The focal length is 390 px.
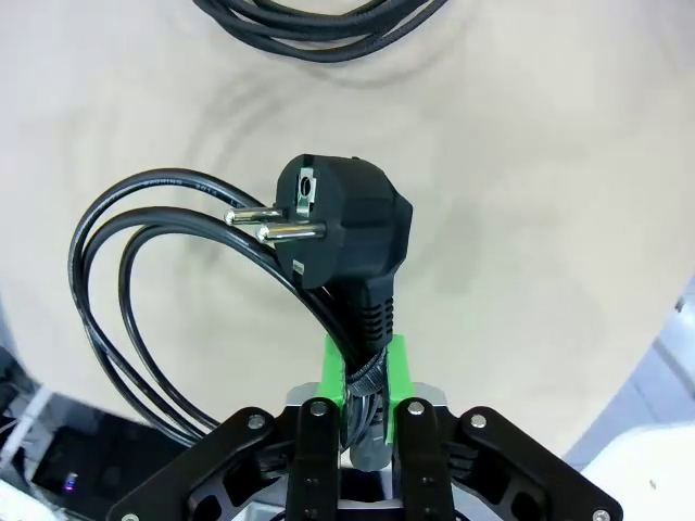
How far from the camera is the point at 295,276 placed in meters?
0.116

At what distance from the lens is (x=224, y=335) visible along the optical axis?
0.879 ft

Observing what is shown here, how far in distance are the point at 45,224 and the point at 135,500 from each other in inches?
9.70

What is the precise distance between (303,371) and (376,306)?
17.9 centimetres

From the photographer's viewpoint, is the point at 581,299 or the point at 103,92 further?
the point at 581,299

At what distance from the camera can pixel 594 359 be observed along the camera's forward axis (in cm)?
28.6

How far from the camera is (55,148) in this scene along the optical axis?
0.643 feet

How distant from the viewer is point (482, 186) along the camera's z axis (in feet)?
0.702

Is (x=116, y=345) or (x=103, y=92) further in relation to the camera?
(x=116, y=345)

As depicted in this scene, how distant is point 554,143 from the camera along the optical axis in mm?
200

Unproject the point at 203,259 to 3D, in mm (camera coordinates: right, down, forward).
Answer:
(-93, -7, 238)

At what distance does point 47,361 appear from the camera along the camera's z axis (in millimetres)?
289

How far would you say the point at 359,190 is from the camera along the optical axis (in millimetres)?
99

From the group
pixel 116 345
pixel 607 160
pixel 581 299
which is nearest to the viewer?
pixel 607 160

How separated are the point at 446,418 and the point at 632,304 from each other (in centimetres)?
25.3

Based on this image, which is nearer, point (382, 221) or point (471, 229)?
point (382, 221)

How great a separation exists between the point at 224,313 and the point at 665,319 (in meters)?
0.366

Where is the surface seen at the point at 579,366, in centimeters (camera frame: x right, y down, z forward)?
(19.5, 8.2, 28.8)

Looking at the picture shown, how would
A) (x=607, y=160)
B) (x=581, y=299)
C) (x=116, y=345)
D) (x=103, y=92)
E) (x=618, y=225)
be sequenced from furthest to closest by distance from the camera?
1. (x=116, y=345)
2. (x=581, y=299)
3. (x=618, y=225)
4. (x=607, y=160)
5. (x=103, y=92)

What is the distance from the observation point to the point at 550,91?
0.185 m

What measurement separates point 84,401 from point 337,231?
0.365 metres

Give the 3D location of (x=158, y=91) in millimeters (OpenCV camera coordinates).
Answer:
(-107, -99, 185)

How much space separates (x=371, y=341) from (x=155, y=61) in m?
0.185
